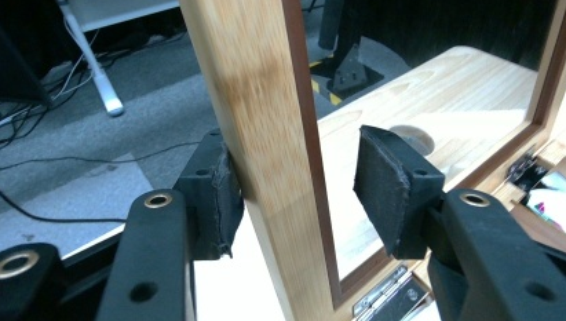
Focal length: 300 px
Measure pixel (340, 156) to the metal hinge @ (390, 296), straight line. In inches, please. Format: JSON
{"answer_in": 7.1}

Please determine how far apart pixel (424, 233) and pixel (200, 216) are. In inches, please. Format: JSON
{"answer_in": 2.4}

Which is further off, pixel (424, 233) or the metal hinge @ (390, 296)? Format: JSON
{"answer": "metal hinge @ (390, 296)"}

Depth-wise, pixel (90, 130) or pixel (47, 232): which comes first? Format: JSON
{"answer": "pixel (47, 232)"}

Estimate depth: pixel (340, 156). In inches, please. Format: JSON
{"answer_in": 12.1}

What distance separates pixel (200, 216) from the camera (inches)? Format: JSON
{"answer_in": 3.2}

